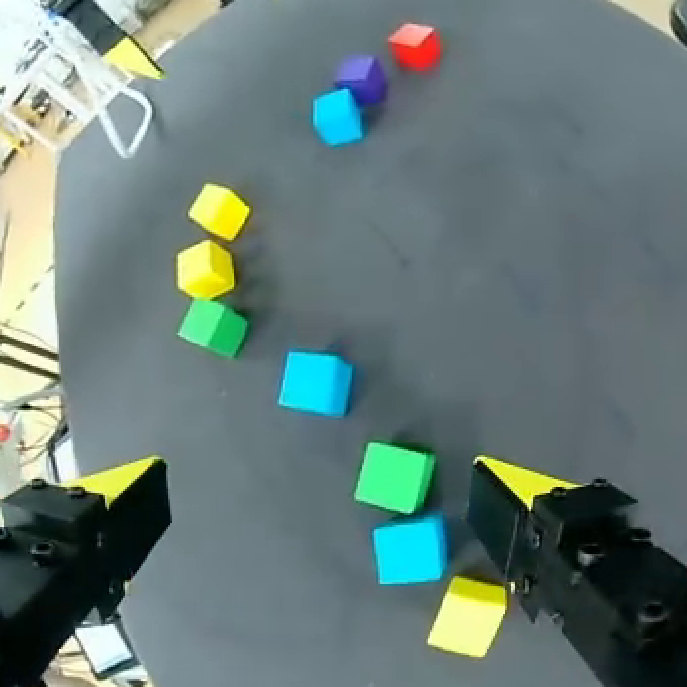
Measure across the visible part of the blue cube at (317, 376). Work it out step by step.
True size: about 3.2 cm
Edges: (311, 413), (322, 354)
Size in pixels = sqrt((322 - 311)^2 + (413 - 354)^2) = 60 px
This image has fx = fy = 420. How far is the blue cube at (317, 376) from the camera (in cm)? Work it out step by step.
Depth = focal length * true size / size in pixels = 420 * 3.2 / 60 = 22.4 cm
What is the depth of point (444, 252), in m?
0.249
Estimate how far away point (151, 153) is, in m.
0.422
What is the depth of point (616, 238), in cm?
20.6
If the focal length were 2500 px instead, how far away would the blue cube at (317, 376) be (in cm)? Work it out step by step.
Depth = focal length * true size / size in pixels = 2500 * 3.2 / 60 = 133.3 cm
